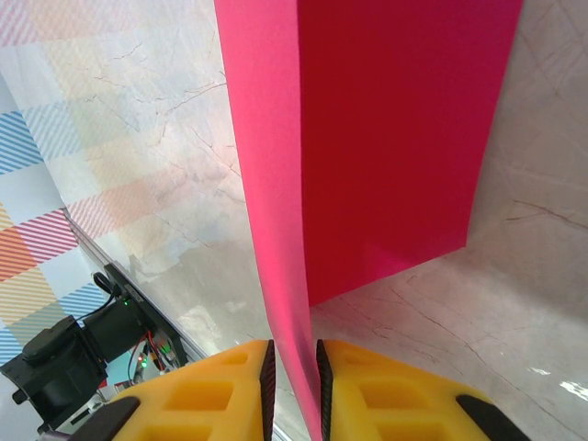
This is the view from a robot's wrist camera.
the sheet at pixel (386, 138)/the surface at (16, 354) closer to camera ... the sheet at pixel (386, 138)
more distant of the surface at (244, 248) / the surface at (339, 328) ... the surface at (244, 248)
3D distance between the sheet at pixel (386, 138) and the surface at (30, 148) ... 27.0 inches
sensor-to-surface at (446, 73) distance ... 2.8 inches
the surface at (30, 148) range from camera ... 23.1 inches
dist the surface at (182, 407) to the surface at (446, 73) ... 3.2 inches
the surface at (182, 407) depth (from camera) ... 2.7 inches
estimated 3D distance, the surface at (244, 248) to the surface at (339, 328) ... 2.5 inches
